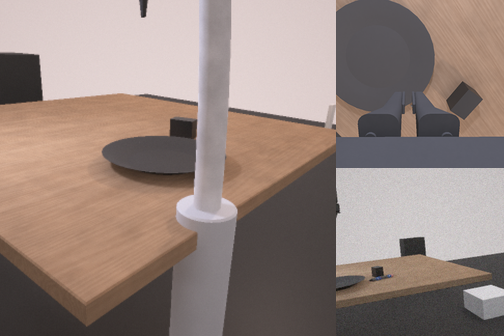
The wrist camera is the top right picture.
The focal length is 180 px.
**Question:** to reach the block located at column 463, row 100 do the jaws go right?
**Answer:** yes

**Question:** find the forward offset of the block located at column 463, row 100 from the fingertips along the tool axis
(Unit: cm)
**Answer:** 24.1

